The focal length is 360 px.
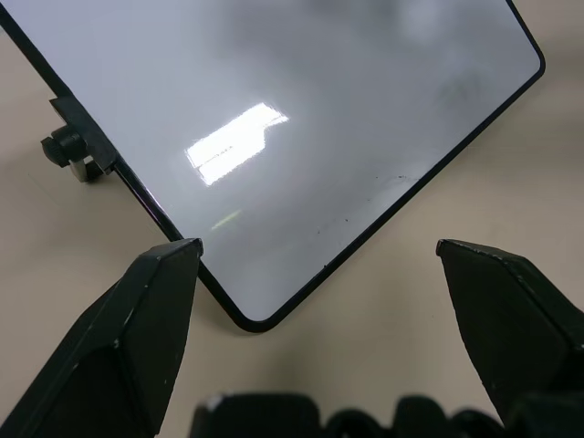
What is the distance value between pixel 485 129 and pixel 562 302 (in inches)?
7.61

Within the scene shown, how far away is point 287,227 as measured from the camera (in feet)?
0.554

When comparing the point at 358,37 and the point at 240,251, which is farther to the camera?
the point at 358,37

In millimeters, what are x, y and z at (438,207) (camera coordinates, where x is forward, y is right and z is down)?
(197, 81, -7)

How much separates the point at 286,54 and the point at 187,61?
0.049m

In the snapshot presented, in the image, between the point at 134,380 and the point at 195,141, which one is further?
the point at 195,141

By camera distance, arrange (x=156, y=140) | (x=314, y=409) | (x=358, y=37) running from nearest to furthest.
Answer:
(x=314, y=409), (x=156, y=140), (x=358, y=37)

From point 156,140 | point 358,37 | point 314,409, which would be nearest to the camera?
point 314,409

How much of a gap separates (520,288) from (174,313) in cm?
7.2

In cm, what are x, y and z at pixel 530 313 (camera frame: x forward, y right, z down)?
(6.6, 4.4, 1.7)

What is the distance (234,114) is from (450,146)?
0.129 m

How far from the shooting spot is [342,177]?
0.183m

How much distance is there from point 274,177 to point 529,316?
122 mm

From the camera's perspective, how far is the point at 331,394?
13.8 cm

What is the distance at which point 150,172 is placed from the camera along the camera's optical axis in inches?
5.94

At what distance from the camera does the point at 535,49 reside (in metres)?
0.254

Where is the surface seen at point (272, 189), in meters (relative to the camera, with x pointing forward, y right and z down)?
(0.169, -0.009, -0.015)

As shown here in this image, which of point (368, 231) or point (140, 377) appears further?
point (368, 231)

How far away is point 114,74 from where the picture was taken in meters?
0.151

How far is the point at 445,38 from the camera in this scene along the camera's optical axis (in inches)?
8.71

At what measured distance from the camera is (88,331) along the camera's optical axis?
0.198ft

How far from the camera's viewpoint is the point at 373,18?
0.203 m
